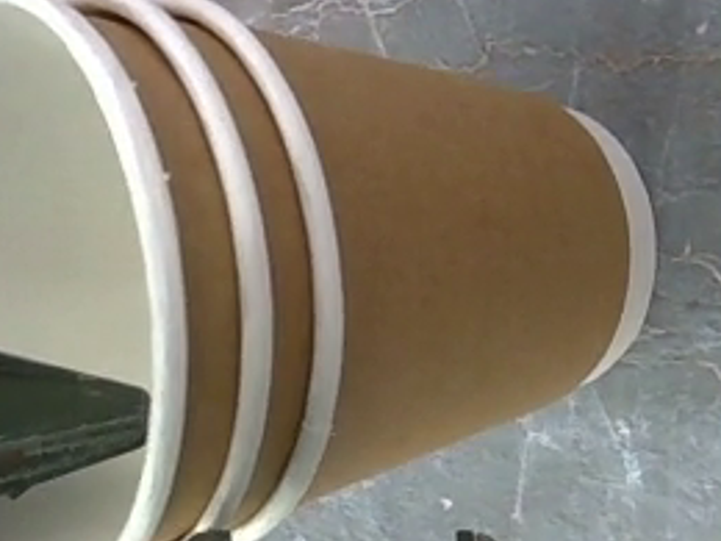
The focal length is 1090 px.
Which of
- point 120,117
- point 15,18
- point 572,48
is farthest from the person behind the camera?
point 572,48

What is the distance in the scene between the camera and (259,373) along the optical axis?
0.444 feet

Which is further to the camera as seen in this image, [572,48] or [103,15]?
[572,48]

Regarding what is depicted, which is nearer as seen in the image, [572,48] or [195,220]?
[195,220]

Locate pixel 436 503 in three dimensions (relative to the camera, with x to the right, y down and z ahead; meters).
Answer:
(0.019, 0.058, 0.264)

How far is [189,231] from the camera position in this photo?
0.129 m

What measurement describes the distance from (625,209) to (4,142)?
11.0cm

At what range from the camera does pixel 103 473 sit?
0.173 metres

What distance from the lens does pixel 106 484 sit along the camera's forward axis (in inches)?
6.74

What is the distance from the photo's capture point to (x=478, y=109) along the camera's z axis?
180mm

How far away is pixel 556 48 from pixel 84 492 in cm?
13.0

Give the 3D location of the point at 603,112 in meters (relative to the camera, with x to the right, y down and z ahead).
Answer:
(0.048, -0.031, 0.220)

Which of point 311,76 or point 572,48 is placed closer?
point 311,76

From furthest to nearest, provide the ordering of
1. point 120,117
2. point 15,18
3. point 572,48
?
point 572,48, point 15,18, point 120,117

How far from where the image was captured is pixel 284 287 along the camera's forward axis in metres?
0.137

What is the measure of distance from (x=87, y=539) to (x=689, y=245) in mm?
122

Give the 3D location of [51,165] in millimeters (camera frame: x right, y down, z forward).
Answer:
(-51, -17, 181)

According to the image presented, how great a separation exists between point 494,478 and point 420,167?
4.45 inches

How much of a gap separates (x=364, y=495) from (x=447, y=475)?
1.30 inches

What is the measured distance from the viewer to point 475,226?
6.44 inches

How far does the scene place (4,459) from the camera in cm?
15.6

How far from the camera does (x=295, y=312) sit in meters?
0.138

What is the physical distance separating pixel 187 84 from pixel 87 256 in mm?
61
